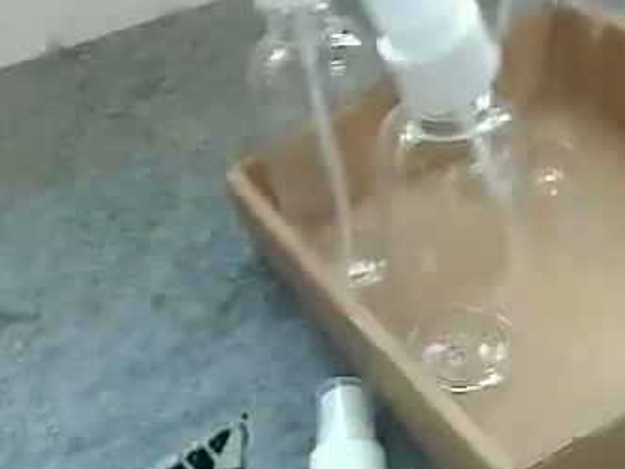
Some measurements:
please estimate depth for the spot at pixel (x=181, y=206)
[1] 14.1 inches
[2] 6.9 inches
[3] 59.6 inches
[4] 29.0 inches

[1] 14.1 inches

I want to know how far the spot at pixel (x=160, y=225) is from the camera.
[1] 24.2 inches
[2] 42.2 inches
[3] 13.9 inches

[3] 13.9 inches

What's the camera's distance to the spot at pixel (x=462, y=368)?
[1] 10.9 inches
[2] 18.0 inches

[1] 10.9 inches

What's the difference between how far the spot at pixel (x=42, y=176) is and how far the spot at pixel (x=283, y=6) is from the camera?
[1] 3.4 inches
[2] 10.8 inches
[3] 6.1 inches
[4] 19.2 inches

[3] 6.1 inches

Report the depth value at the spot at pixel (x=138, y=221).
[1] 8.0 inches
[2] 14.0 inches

[2] 14.0 inches

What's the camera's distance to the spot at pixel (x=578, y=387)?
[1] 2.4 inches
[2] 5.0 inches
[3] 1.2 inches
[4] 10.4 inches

[4] 10.4 inches

